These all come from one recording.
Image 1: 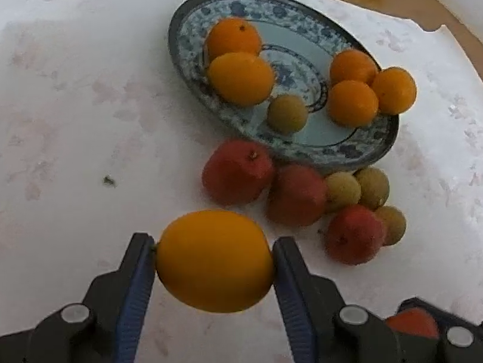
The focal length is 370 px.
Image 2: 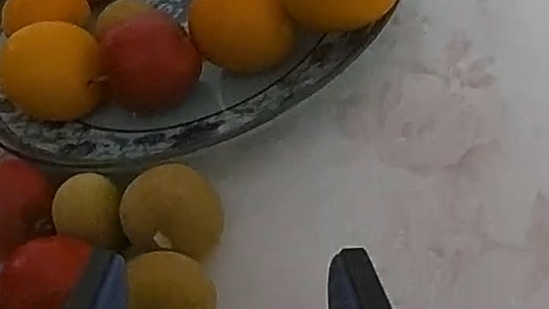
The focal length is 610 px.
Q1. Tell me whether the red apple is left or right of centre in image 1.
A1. right

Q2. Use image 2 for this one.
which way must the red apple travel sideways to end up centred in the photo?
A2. right

